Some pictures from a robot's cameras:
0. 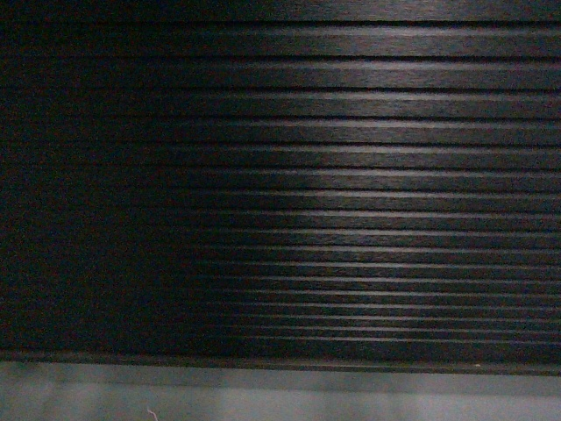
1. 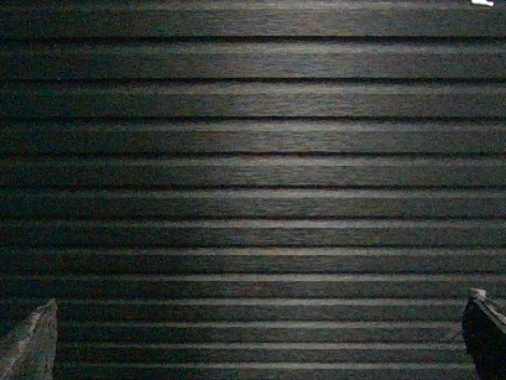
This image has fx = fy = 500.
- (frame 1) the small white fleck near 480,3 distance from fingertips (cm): 24
